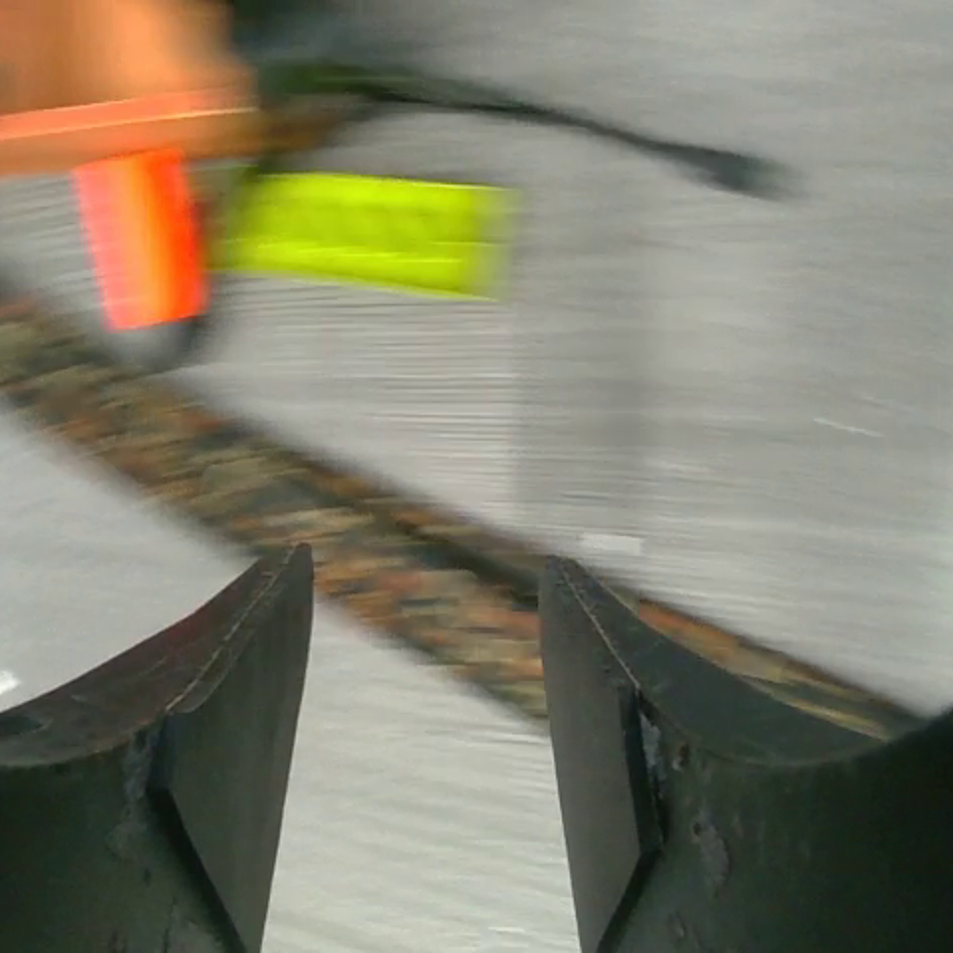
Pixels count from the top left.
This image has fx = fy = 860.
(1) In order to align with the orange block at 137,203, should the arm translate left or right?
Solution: left
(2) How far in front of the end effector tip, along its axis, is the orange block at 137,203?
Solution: approximately 17.0 centimeters
